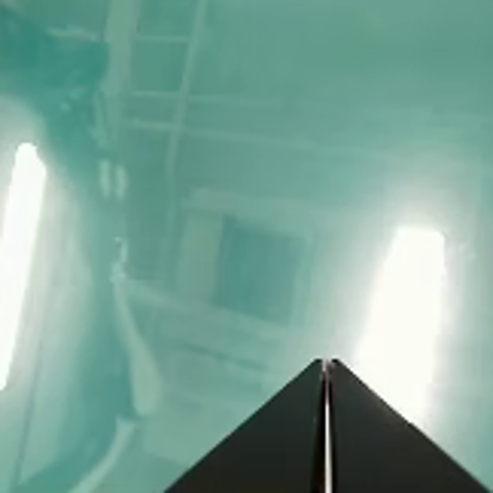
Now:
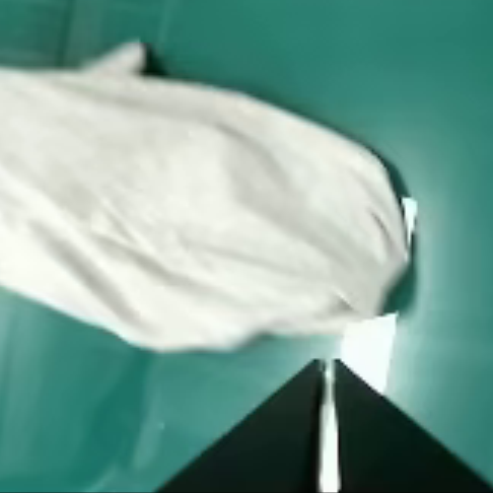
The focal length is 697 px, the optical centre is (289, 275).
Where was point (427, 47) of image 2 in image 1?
[479, 64]
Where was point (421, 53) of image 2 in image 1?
[473, 71]
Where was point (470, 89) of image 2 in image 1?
out of view
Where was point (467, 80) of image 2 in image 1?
out of view
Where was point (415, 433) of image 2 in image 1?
on the gripper
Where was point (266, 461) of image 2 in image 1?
on the gripper
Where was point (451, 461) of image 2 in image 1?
on the gripper
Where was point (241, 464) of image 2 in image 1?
on the gripper
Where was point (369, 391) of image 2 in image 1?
on the gripper
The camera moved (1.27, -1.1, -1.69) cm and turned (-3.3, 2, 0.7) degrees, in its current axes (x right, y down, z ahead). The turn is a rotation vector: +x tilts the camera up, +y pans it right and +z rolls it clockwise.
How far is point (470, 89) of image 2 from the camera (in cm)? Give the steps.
Same point in image 1: out of view, so can't triangulate
Estimated depth ≈ 43.4 cm
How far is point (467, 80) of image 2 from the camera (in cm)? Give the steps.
Same point in image 1: out of view, so can't triangulate
Estimated depth ≈ 43.4 cm
